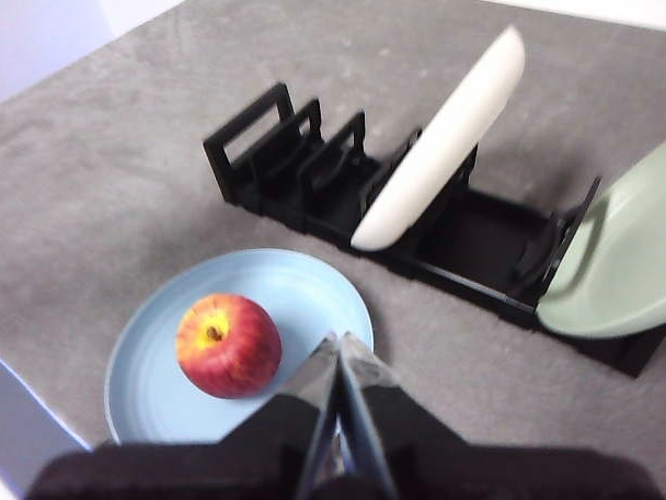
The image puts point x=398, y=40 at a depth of 71.1 cm.
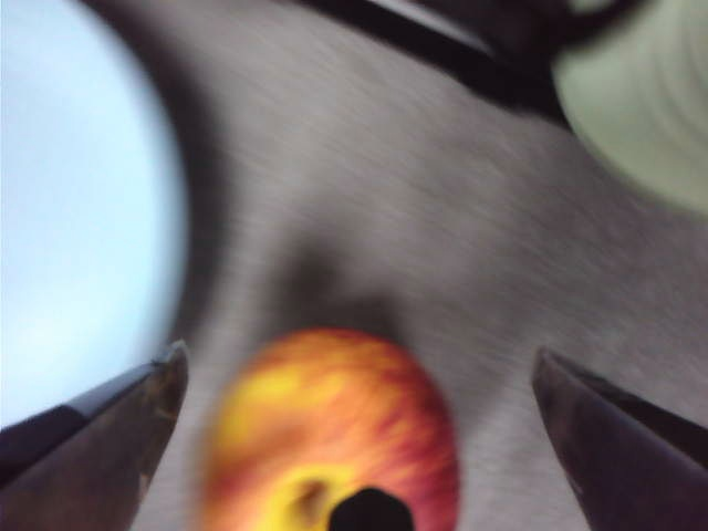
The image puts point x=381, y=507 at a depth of 11.2 cm.
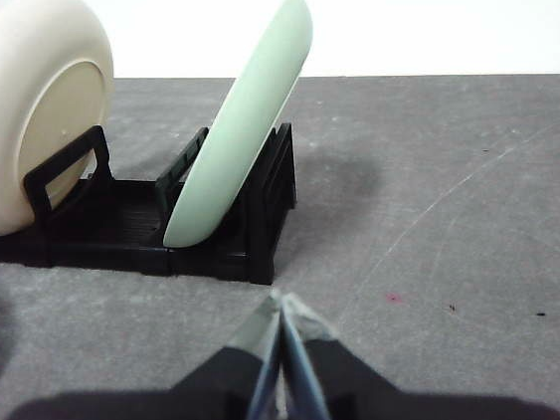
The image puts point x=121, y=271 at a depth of 34.9 cm.
